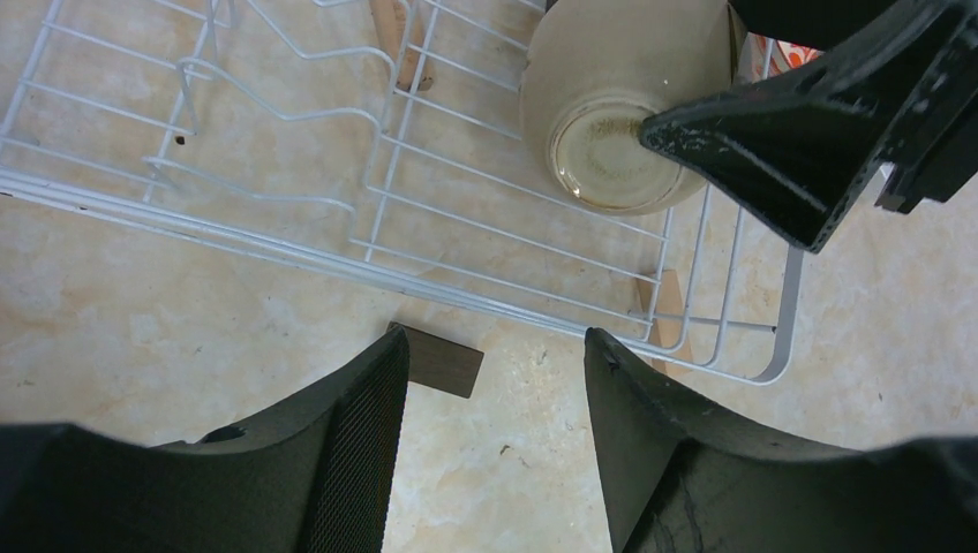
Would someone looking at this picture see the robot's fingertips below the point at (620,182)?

yes

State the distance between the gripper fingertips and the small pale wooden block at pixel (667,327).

roughly 0.237 metres

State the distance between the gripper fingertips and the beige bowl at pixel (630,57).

roughly 0.128 metres

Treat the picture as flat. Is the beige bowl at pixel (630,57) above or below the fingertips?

above

